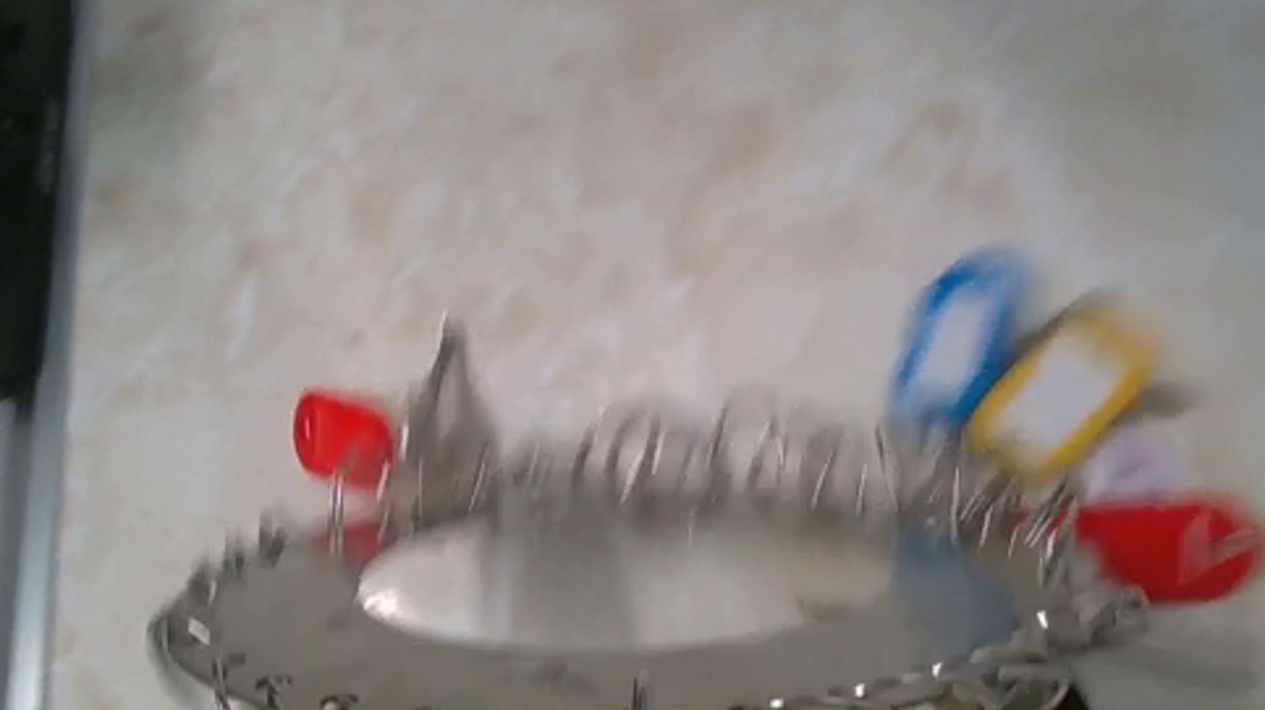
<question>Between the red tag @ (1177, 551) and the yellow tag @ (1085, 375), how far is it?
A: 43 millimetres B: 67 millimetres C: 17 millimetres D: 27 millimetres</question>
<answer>A</answer>
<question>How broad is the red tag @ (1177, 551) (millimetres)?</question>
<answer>20 millimetres</answer>
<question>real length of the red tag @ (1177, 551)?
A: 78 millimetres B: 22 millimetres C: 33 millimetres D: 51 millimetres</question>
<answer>C</answer>
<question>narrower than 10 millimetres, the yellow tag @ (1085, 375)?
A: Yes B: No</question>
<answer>B</answer>
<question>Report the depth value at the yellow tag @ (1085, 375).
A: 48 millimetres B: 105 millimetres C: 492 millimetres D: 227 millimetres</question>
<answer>D</answer>
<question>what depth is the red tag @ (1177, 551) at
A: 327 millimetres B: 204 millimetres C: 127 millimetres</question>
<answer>B</answer>
